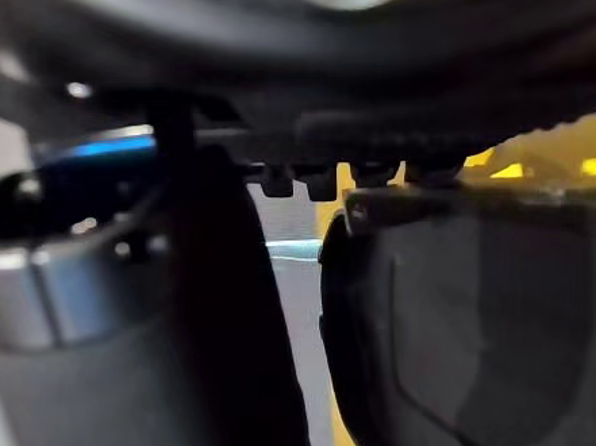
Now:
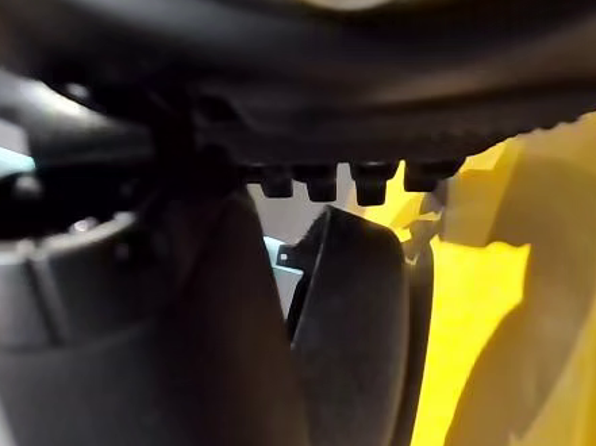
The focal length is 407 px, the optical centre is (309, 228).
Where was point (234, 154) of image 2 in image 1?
on the gripper
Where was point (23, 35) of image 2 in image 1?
on the gripper
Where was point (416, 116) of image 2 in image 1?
on the gripper
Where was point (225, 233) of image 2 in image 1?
on the gripper
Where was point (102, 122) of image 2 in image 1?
moved
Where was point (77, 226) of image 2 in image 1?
on the gripper
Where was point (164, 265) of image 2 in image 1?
on the gripper
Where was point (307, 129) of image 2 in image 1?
on the gripper
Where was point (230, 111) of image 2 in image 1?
on the gripper
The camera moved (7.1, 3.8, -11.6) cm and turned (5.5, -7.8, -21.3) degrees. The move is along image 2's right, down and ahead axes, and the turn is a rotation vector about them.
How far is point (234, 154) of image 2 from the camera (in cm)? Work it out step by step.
Same point in image 1: it moves with the camera, so can't triangulate
Depth ~ 6.4 cm
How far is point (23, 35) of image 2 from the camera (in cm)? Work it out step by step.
Same point in image 1: it moves with the camera, so can't triangulate
Depth ~ 5.1 cm
